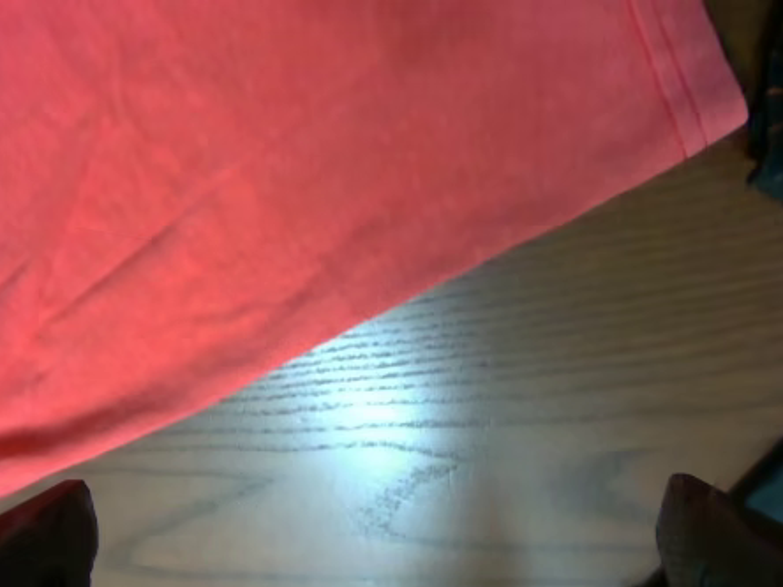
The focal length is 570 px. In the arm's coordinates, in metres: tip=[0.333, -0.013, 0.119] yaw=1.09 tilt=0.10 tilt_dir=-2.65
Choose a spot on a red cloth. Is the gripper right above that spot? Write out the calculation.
Red cloth: pixel (143, 185)
Where the gripper would land: (404, 281)
Error right in the image ≈ -0.098 m
Error up in the image ≈ 0.035 m
Image right, in the arm's axes = (cos(yaw), sin(yaw)) = (cos(1.09), sin(1.09)) = (0.462, 0.887)
Image up, in the arm's axes = (-sin(yaw), cos(yaw)) = (-0.887, 0.462)
Move = error right × image right + error up × image up = -0.098 × (0.462, 0.887) + 0.035 × (-0.887, 0.462) = (-0.076, -0.071) m
Target = tip + move = (0.333, -0.013) + (-0.076, -0.071) = (0.257, -0.084) m
Length of the move = √((-0.076)² + (-0.071)²) = 0.104 m
Lined up (within 0.02 m)? 0.104 ≥ 0.02, so no
